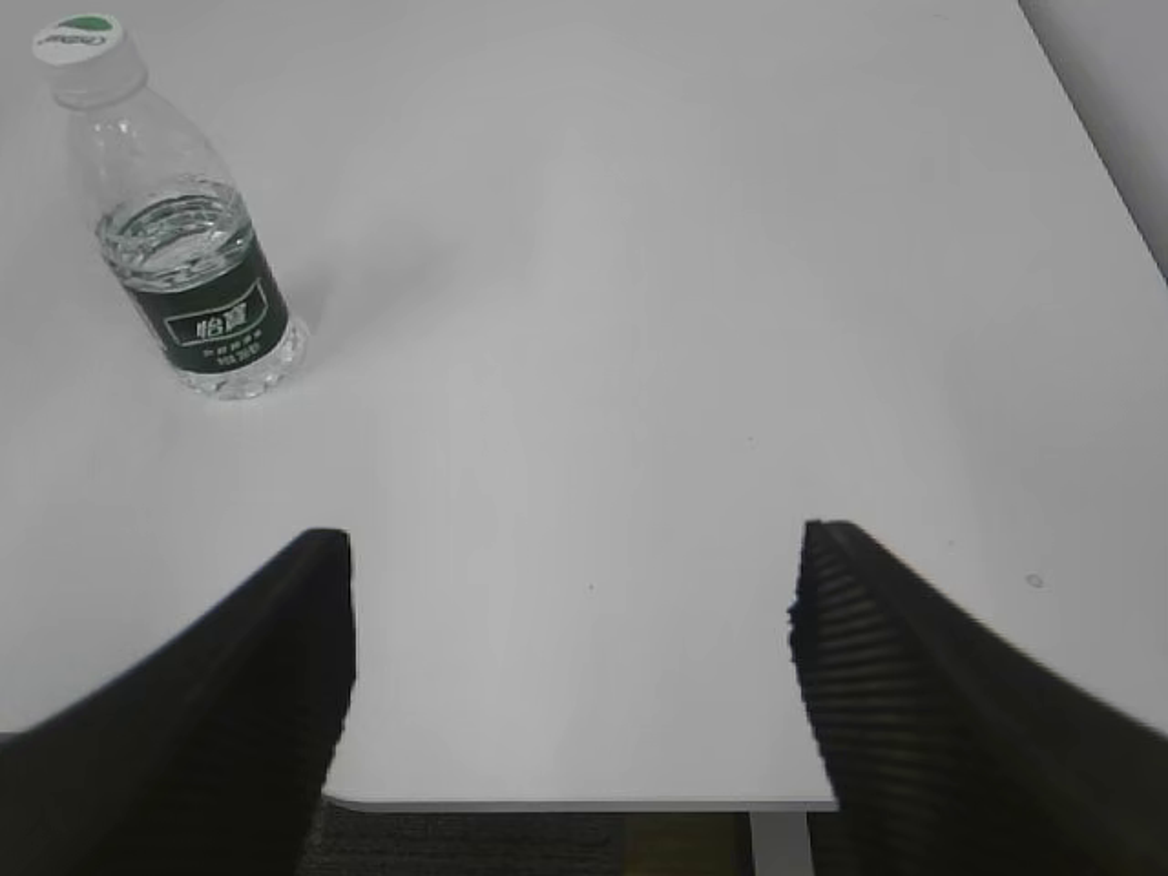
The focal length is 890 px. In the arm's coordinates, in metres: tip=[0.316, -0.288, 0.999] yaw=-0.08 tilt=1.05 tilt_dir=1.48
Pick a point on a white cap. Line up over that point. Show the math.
White cap: at (92, 59)
Going straight down, the gripper lands at: (566, 874)
Offset right in the picture ≈ -0.160 m
Offset up in the picture ≈ 0.226 m
Picture right, in the arm's axes = (cos(yaw), sin(yaw)) = (cos(-0.08), sin(-0.08)) = (0.997, -0.080)
Picture up, in the arm's axes = (-sin(yaw), cos(yaw)) = (0.080, 0.997)
Move = offset right × picture right + offset up × picture up = -0.160 × (0.997, -0.080) + 0.226 × (0.080, 0.997) = (-0.141, 0.238) m
Goal = tip + move = (0.316, -0.288) + (-0.141, 0.238) = (0.175, -0.050) m
Length of the move = √((-0.141)² + 0.238²) = 0.277 m
Lined up to begin with (within 0.02 m)? 0.277 ≥ 0.02, so no
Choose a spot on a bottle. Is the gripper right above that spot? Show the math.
Bottle: at (168, 218)
Going straight down, the gripper lands at: (566, 874)
Offset right in the picture ≈ -0.154 m
Offset up in the picture ≈ 0.220 m
Picture right, in the arm's axes = (cos(yaw), sin(yaw)) = (cos(-0.08), sin(-0.08)) = (0.997, -0.080)
Picture up, in the arm's axes = (-sin(yaw), cos(yaw)) = (0.080, 0.997)
Move = offset right × picture right + offset up × picture up = -0.154 × (0.997, -0.080) + 0.220 × (0.080, 0.997) = (-0.136, 0.232) m
Goal = tip + move = (0.316, -0.288) + (-0.136, 0.232) = (0.180, -0.056) m
Length of the move = √((-0.136)² + 0.232²) = 0.269 m
Lined up (within 0.02 m)? 0.269 ≥ 0.02, so no
